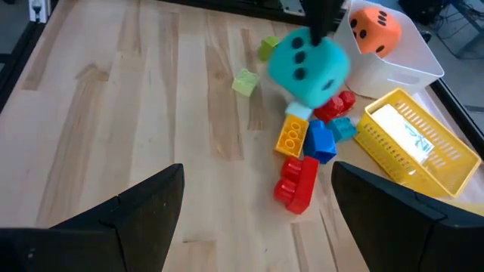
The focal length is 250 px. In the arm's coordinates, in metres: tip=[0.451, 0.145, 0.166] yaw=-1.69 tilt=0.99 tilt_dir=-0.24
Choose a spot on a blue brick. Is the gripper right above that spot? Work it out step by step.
Blue brick: pixel (320, 146)
Spot straight below the gripper: (219, 252)
Gap right in the picture ≈ 0.121 m
Gap up in the picture ≈ 0.126 m
Picture right, in the arm's axes = (cos(yaw), sin(yaw)) = (cos(-1.69), sin(-1.69)) = (-0.119, -0.993)
Picture up, in the arm's axes = (-sin(yaw), cos(yaw)) = (0.993, -0.119)
Move = gap right × picture right + gap up × picture up = 0.121 × (-0.119, -0.993) + 0.126 × (0.993, -0.119) = (0.111, -0.135) m
New position = tip + move = (0.451, 0.145) + (0.111, -0.135) = (0.562, 0.010) m
Length of the move = √(0.111² + (-0.135)²) = 0.175 m
Lined up (within 0.02 m)? 0.175 ≥ 0.02, so no
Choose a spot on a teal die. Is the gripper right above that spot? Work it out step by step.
Teal die: pixel (308, 68)
Spot straight below the gripper: (219, 252)
Gap right in the picture ≈ 0.089 m
Gap up in the picture ≈ 0.199 m
Picture right, in the arm's axes = (cos(yaw), sin(yaw)) = (cos(-1.69), sin(-1.69)) = (-0.119, -0.993)
Picture up, in the arm's axes = (-sin(yaw), cos(yaw)) = (0.993, -0.119)
Move = gap right × picture right + gap up × picture up = 0.089 × (-0.119, -0.993) + 0.199 × (0.993, -0.119) = (0.187, -0.112) m
New position = tip + move = (0.451, 0.145) + (0.187, -0.112) = (0.638, 0.033) m
Length of the move = √(0.187² + (-0.112)²) = 0.218 m
Lined up (within 0.02 m)? 0.218 ≥ 0.02, so no
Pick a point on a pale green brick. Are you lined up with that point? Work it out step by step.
Pale green brick: pixel (246, 80)
Spot straight below the gripper: (219, 252)
Gap right in the picture ≈ 0.024 m
Gap up in the picture ≈ 0.235 m
Picture right, in the arm's axes = (cos(yaw), sin(yaw)) = (cos(-1.69), sin(-1.69)) = (-0.119, -0.993)
Picture up, in the arm's axes = (-sin(yaw), cos(yaw)) = (0.993, -0.119)
Move = gap right × picture right + gap up × picture up = 0.024 × (-0.119, -0.993) + 0.235 × (0.993, -0.119) = (0.230, -0.052) m
New position = tip + move = (0.451, 0.145) + (0.230, -0.052) = (0.681, 0.093) m
Length of the move = √(0.230² + (-0.052)²) = 0.236 m
Lined up (within 0.02 m)? 0.236 ≥ 0.02, so no
